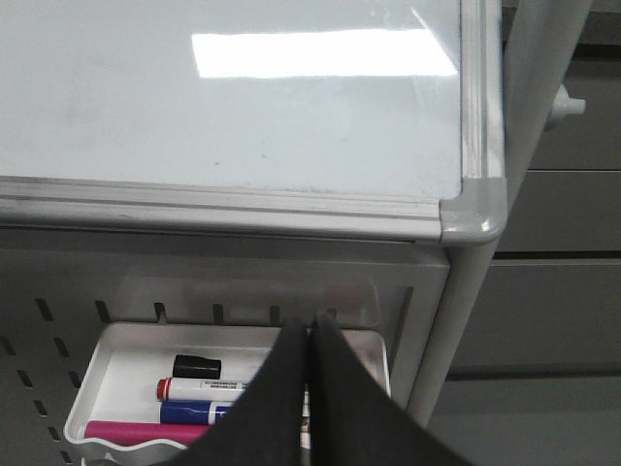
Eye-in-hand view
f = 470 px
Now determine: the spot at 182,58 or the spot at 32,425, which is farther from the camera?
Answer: the spot at 32,425
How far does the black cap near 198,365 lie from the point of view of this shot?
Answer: 33.2 centimetres
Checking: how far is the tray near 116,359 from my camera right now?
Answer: 33.0 centimetres
